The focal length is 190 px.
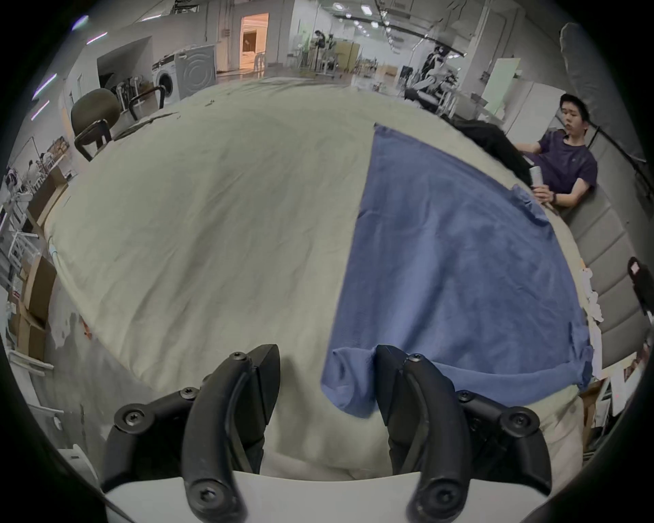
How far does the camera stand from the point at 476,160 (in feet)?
1.056

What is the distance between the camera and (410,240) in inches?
7.17

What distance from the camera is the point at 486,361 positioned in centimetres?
14.0

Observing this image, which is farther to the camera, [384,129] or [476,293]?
[384,129]

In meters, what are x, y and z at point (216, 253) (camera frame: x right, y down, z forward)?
(-0.094, -0.008, 0.147)

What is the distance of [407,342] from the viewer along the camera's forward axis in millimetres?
146

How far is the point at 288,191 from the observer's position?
0.612 feet

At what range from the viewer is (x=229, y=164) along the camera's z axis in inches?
7.56

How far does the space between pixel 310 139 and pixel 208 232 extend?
7.19 inches

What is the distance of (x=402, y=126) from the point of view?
306 millimetres

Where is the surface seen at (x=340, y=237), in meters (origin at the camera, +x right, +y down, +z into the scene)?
(0.012, -0.023, 0.174)

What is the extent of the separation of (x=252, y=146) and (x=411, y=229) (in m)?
0.222

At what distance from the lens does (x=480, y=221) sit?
8.41 inches

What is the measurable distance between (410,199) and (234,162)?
21.4 centimetres

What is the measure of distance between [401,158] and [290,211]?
186 mm

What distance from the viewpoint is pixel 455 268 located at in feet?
0.591

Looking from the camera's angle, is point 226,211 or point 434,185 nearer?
point 226,211

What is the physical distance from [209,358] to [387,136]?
36.9 centimetres

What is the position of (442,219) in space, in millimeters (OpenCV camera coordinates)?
(137, -51, 202)

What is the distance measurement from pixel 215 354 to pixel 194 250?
0.288ft
